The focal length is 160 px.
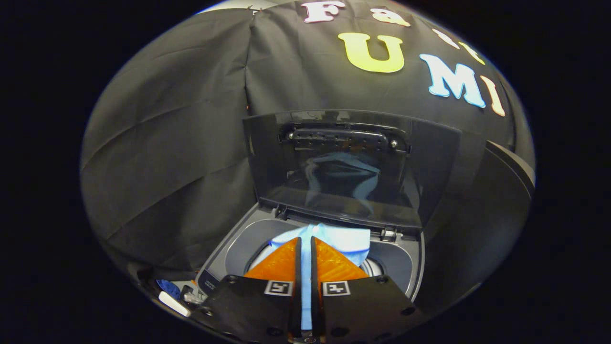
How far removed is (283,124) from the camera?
0.797 feet

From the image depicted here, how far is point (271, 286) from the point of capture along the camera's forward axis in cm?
6.0

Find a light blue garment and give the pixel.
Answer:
(346, 239)

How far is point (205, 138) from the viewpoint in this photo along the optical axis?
0.538m

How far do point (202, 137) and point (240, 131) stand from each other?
7.44 inches

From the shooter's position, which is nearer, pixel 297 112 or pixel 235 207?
pixel 297 112

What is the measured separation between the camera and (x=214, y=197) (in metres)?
0.638

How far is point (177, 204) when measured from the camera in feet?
1.637

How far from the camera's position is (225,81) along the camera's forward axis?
49.4 cm

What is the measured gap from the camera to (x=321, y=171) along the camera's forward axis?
0.272m

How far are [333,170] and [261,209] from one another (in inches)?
7.65

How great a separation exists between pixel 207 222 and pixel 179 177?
0.979ft

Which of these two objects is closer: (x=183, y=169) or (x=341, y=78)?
(x=183, y=169)

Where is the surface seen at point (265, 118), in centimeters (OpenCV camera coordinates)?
(-7.7, -11.9, 24.4)

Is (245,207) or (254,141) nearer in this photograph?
(254,141)

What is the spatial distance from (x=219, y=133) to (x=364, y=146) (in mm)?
621

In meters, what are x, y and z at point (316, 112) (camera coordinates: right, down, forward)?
(0.009, -0.114, 0.215)

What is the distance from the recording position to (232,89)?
1.755ft

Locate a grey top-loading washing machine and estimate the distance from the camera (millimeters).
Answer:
(238, 243), 254 millimeters
